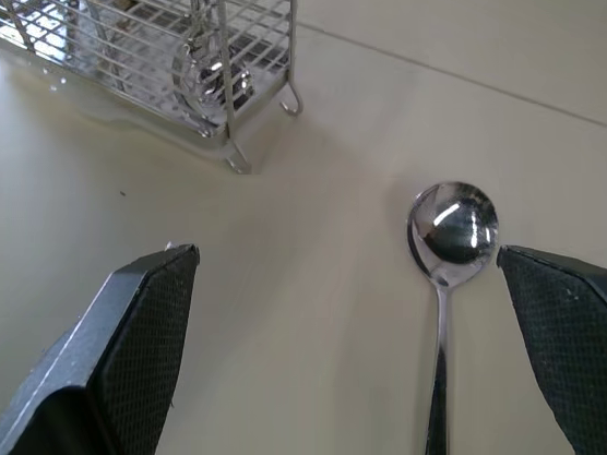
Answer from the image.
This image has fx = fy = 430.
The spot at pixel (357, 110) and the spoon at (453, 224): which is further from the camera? the spot at pixel (357, 110)
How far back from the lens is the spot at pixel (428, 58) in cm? 31.1 cm
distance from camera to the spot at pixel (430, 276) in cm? 20.4 cm
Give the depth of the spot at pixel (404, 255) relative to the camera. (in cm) 21.1 cm
